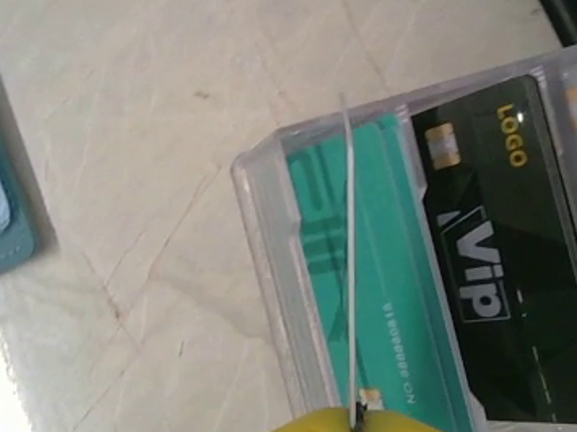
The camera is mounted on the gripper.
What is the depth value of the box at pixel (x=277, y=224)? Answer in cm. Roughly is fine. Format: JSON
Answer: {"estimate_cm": 18}
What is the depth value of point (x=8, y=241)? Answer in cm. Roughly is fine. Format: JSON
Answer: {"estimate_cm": 21}
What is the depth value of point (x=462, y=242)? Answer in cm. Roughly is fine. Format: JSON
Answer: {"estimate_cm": 16}
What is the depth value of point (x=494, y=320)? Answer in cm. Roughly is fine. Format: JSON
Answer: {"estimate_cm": 16}
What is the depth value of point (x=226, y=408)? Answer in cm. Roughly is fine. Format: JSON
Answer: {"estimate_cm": 21}
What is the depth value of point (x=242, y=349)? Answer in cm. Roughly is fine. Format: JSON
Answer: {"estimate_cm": 21}
